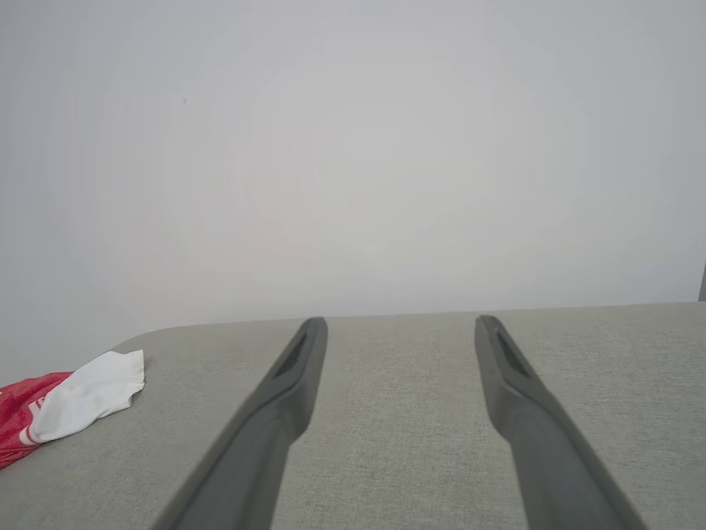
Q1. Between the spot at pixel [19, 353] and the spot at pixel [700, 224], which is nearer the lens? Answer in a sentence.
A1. Between the spot at pixel [19, 353] and the spot at pixel [700, 224], the nearer to the camera turns out to be the spot at pixel [700, 224].

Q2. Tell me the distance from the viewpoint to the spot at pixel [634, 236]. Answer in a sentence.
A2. Seen from the camera, the spot at pixel [634, 236] lies at a depth of 49.4cm.

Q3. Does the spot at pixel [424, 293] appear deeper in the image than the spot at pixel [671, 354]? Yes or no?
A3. yes

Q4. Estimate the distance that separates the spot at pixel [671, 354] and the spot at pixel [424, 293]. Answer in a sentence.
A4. The spot at pixel [671, 354] and the spot at pixel [424, 293] are 38.7cm apart.

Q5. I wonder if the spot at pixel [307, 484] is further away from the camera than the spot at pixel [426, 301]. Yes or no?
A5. no

